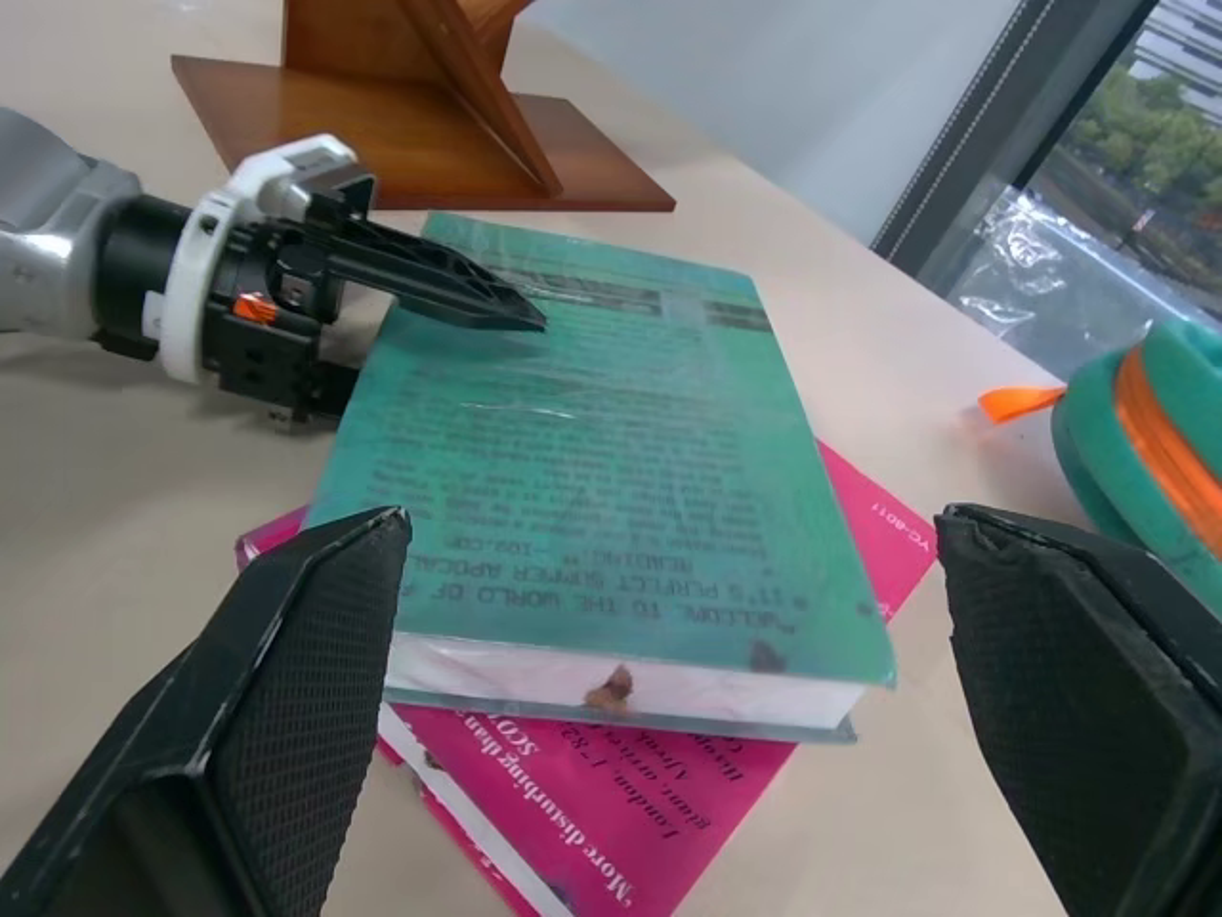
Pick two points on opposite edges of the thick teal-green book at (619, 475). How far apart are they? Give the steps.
Real size ≈ 15.9 cm
Edge pixels: (334, 444), (835, 500)
Apparent size = sqrt((835 - 334)^2 + (500 - 444)^2) = 504 px
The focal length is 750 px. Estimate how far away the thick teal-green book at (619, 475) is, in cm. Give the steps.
Depth = focal length * real size / apparent size = 750 * 15.9 / 504 = 23.7 cm
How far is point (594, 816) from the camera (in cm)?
18.8
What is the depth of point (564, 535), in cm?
21.2
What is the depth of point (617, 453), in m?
0.23
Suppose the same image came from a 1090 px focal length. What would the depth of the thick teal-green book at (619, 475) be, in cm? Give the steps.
Depth = focal length * real size / apparent size = 1090 * 15.9 / 504 = 34.4 cm
